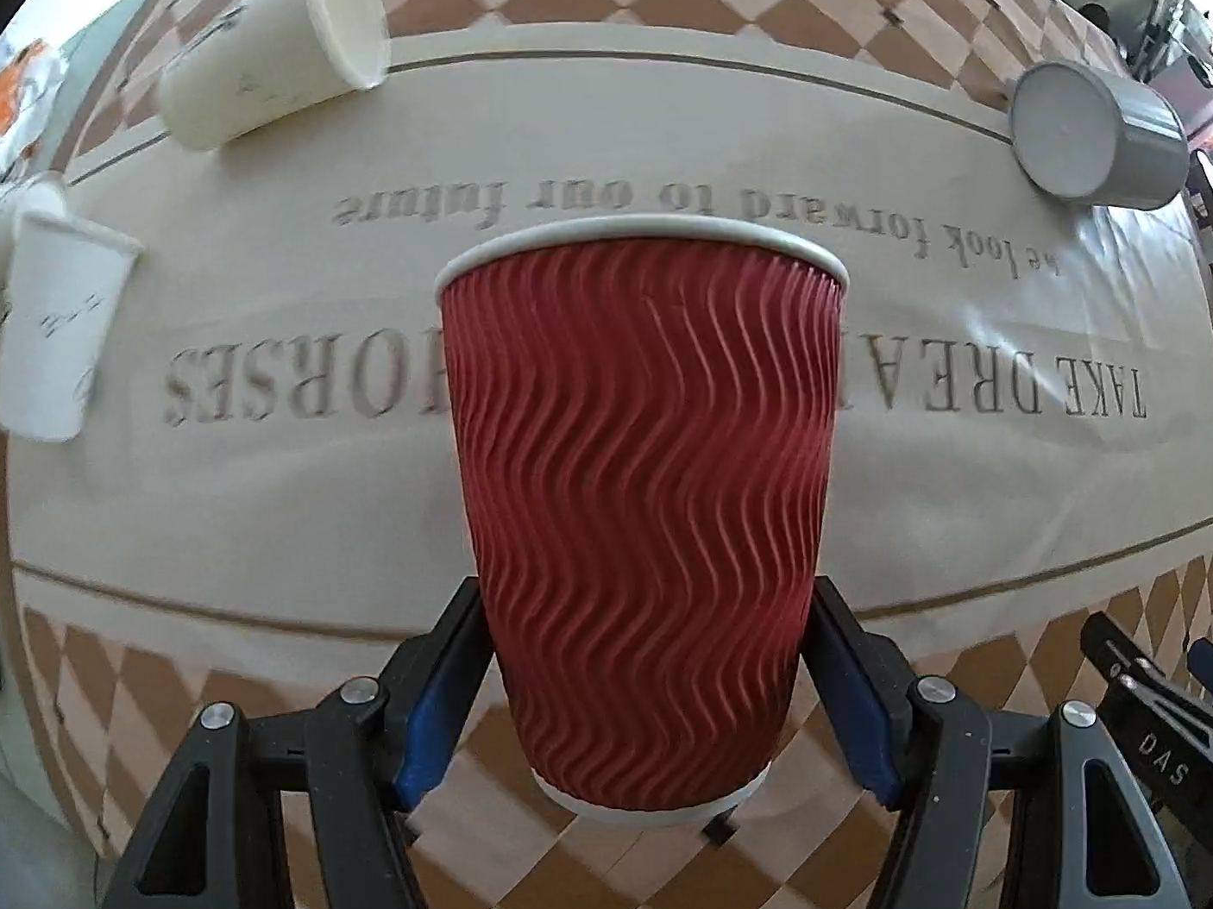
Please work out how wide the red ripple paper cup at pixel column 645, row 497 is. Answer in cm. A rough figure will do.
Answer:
6cm.
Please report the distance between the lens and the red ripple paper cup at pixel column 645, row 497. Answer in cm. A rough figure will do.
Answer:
7cm.
